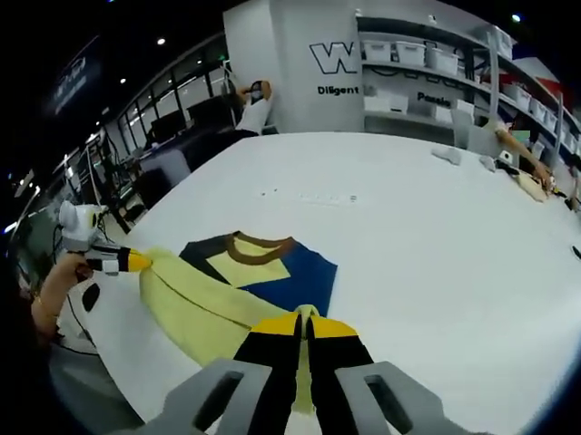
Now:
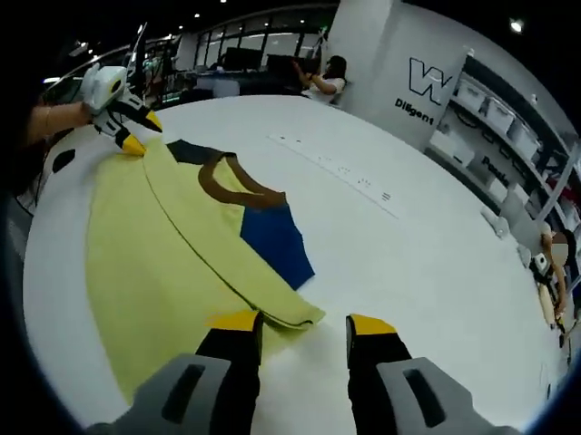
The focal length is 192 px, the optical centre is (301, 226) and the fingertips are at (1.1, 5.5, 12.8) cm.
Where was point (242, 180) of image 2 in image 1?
[261, 244]
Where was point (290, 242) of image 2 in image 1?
[315, 262]
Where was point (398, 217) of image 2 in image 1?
[375, 206]
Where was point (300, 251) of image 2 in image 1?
[323, 263]
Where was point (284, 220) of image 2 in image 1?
[303, 252]
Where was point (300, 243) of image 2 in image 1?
[320, 258]
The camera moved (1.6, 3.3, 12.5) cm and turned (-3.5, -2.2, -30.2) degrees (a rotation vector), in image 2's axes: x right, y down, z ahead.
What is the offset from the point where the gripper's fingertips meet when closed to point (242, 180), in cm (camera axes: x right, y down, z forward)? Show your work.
In image 1: (261, 244)
Lens distortion: too large to triangulate
Estimated depth: about 22.6 cm
Right of the camera: about -7.2 cm
Down from the camera: about -5.7 cm
From the fingertips = (right, down, depth) - fingertips = (-7.2, -5.7, 22.6) - (1.1, 5.5, 12.8) = (-8.3, -11.2, 9.8) cm
Is that point where the fingertips would close? no
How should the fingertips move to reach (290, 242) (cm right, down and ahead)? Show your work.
In image 1: (315, 262)
Lens distortion: small
Corrected for the turn = (315, 262) rotated by (3.5, 2.2, 30.2) degrees = (305, 255)
Parallax in x = 305 - 290 = 15 px
Pixels from centre = 305 - 301 = 4 px
Depth = (focal length * move right - pixels from centre * move ahead) / parallax = (192 * 1.6 - 4 * 12.5) / 15 = (307.2 - 50) / 15 = 257.2 / 15 = 17.1 cm
Right of the camera = (x - centre x) * depth / focal length = (290 - 301) * 17.1 / 192 = -1.0 cm
Down from the camera = (y - centre y) * depth / focal length = (242 - 226) * 17.1 / 192 = 1.4 cm
From the fingertips = (right, down, depth) - fingertips = (-1.0, 1.4, 17.1) - (1.1, 5.5, 12.8) = (-2.1, -4.1, 4.3) cm
Is that point where the fingertips would close? no
